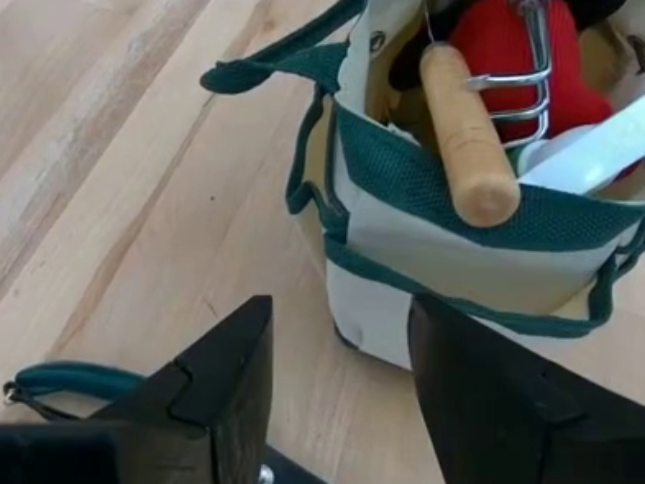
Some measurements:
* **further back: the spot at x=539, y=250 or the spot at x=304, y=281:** the spot at x=304, y=281
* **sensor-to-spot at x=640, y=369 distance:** 27.8 centimeters
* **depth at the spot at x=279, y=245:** 29.5 centimeters
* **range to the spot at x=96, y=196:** 30.0 centimeters
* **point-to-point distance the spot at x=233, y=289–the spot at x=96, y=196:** 10.2 centimeters
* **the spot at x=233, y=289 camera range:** 27.8 centimeters
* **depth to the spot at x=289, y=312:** 27.4 centimeters
